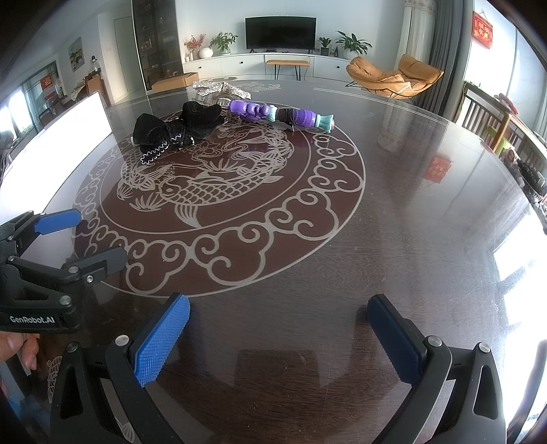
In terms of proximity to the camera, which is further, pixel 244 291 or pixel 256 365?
pixel 244 291

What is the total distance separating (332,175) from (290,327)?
0.447 feet

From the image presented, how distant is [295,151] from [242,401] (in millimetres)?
215

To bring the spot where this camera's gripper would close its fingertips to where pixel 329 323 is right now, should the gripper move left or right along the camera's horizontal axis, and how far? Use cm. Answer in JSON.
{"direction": "right", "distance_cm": 2.8}

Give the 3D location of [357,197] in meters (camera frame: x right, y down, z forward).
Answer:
(0.067, -0.031, 0.166)

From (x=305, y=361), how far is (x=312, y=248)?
0.071 meters

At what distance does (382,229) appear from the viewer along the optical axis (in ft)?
0.481

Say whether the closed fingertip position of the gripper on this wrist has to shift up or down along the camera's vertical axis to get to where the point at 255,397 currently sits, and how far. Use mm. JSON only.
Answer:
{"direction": "down", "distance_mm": 47}

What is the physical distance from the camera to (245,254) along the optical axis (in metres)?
0.134

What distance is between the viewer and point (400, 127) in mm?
273

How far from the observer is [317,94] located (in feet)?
1.112

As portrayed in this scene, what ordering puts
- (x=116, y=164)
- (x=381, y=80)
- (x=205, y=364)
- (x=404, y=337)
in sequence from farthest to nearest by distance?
(x=381, y=80) → (x=116, y=164) → (x=205, y=364) → (x=404, y=337)

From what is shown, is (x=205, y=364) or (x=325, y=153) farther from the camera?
(x=325, y=153)

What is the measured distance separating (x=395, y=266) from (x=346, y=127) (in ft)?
0.685

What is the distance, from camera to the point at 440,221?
0.502 ft

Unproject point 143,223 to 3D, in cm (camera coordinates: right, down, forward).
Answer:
(-11.1, -0.9, 15.0)

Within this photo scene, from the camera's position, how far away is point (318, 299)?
116 mm

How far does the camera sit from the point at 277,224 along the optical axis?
14.8 centimetres

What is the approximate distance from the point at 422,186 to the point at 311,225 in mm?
141

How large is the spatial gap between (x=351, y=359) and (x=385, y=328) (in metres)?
0.028

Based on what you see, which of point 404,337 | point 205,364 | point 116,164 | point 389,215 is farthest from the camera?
point 116,164

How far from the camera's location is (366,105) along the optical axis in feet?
1.060

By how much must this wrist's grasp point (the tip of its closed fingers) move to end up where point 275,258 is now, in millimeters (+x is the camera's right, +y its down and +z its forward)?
(-2, -21, 4)

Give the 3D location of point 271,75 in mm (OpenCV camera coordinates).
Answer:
(-64, -2007, 2108)

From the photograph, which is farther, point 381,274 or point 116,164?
point 116,164

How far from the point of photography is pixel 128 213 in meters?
0.157

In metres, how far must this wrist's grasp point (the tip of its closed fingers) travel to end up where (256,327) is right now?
0.029
